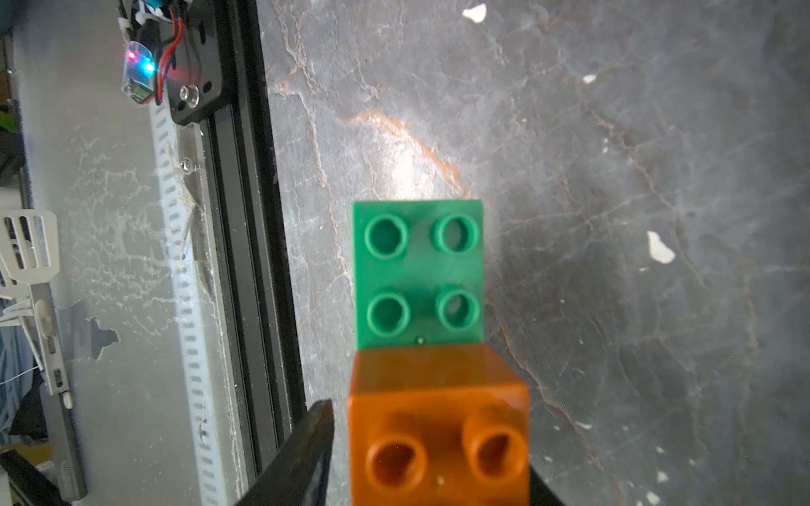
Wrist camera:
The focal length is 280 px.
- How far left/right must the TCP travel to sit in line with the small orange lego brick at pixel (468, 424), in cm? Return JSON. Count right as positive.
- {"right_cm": 1.3}
